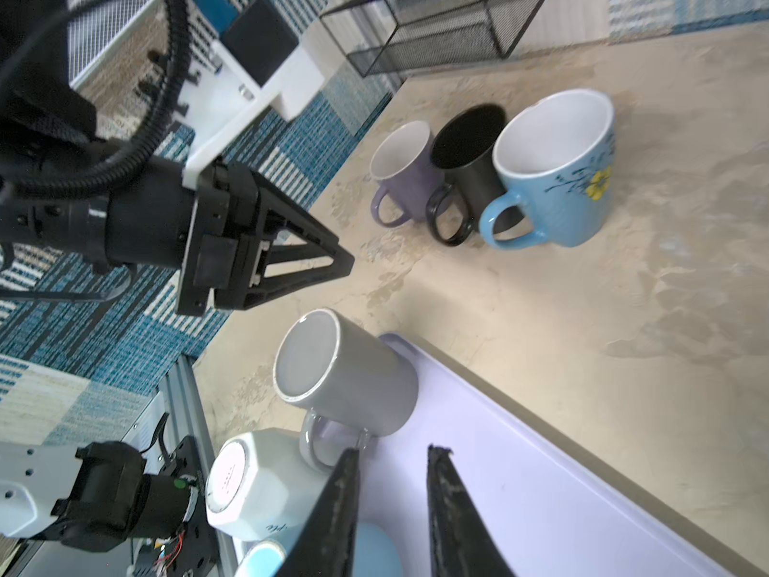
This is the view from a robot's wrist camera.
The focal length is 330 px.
Please tell me how far I should go up or down in the gripper frame to center on the tray seen at (536, 475). 13.2 cm down.
left or right of the jaws: the tray seen at (536, 475) Right.
Work out how far the tray seen at (536, 475) is from the camera's viewpoint. Approximately 23.3 cm.
